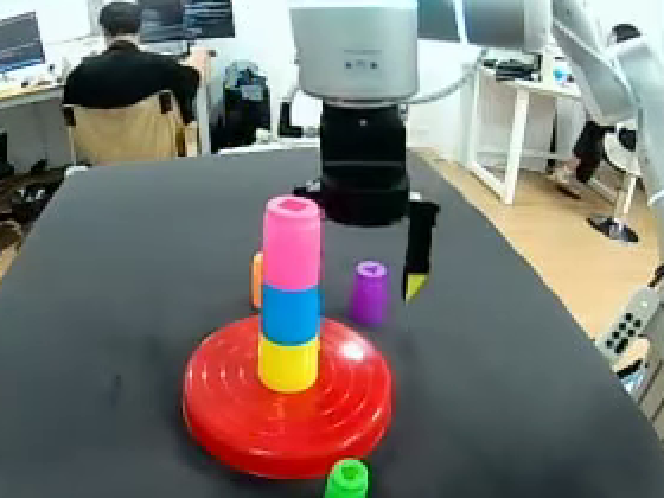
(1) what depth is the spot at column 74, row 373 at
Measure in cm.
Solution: About 40.2 centimetres from the camera.
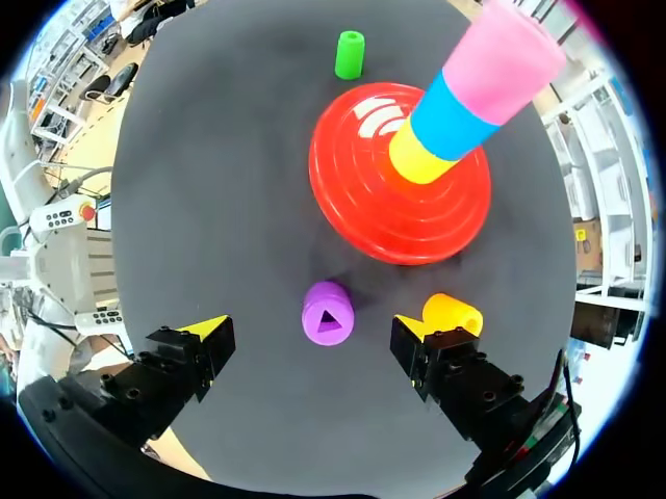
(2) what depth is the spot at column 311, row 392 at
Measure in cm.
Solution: About 17.5 centimetres from the camera.
